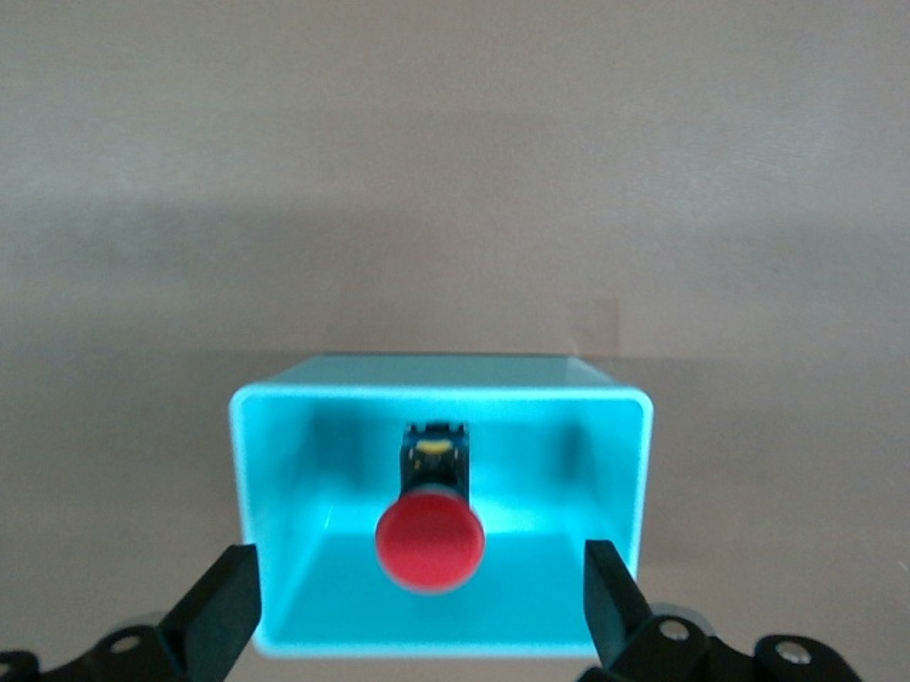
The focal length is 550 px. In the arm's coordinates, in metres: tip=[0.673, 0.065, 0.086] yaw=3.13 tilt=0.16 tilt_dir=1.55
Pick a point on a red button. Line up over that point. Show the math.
Red button: at (428, 533)
Spot straight below the gripper: (428, 523)
Gap right in the picture ~ 0.000 m
Gap up in the picture ~ -0.004 m
Picture right, in the arm's axes = (cos(yaw), sin(yaw)) = (cos(3.13), sin(3.13)) = (-1.000, 0.012)
Picture up, in the arm's axes = (-sin(yaw), cos(yaw)) = (-0.012, -1.000)
Move = gap right * picture right + gap up * picture up = 0.000 * (-1.000, 0.012) + (-0.004) * (-0.012, -1.000) = (0.000, 0.004) m
New position = tip + move = (0.673, 0.065) + (0.000, 0.004) = (0.673, 0.069) m
Distance to move = sqrt(0.000**2 + 0.004**2) = 0.004 m
Already lined up (within 0.02 m)? 0.004 < 0.02, so yes
